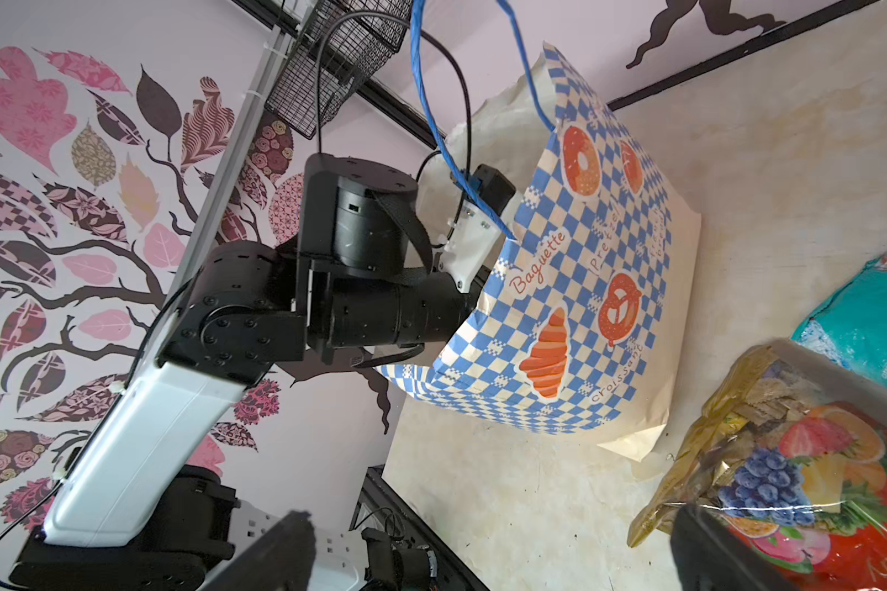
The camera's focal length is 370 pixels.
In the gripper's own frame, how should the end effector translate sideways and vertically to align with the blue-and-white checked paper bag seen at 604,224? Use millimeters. It's 82 millimeters to the right and 21 millimeters up in the gripper's frame.
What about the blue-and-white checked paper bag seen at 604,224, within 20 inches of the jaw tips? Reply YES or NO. YES
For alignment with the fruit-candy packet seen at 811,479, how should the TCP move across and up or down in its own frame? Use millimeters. The in-plane displacement from the gripper axis to the fruit-candy packet seen at 811,479 amounts to 208 millimeters to the right and 110 millimeters down.
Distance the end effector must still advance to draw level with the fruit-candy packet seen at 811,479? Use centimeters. About 11.4 centimeters along the axis.
